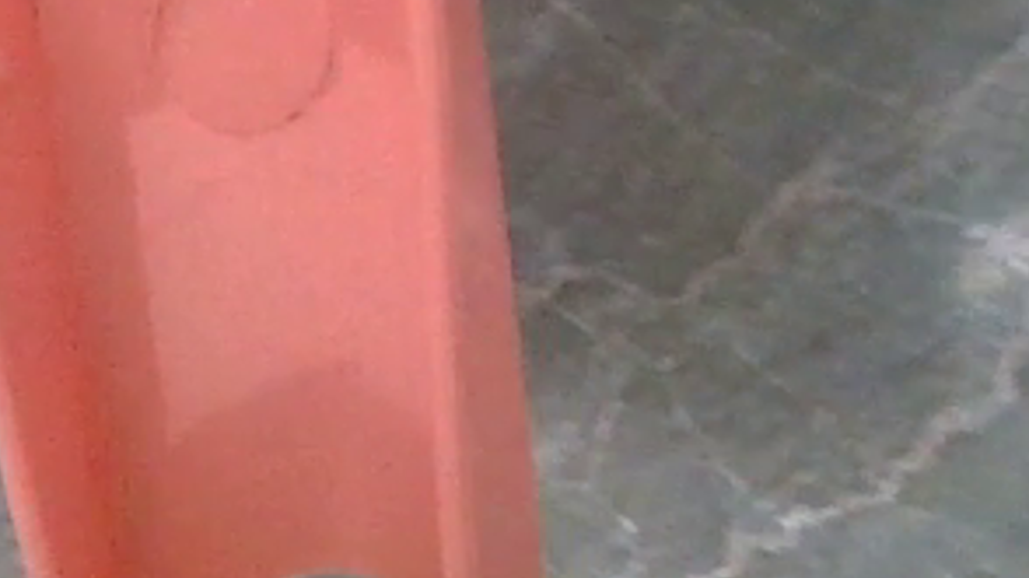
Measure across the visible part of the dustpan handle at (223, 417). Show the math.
True size ~ 2.6 cm
Endpoints: (6, 468), (517, 349)
Size in pixels = sqrt((517 - 6)**2 + (468 - 349)**2) = 525 px
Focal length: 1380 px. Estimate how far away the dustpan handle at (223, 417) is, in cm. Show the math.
Distance from the camera = focal length * true size / size in pixels = 1380 * 2.6 / 525 = 6.8 cm
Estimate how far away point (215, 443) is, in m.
0.074
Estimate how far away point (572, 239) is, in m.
0.114
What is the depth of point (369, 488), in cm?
7.3
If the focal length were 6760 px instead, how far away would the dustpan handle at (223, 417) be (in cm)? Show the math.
Distance from the camera = focal length * true size / size in pixels = 6760 * 2.6 / 525 = 33.5 cm
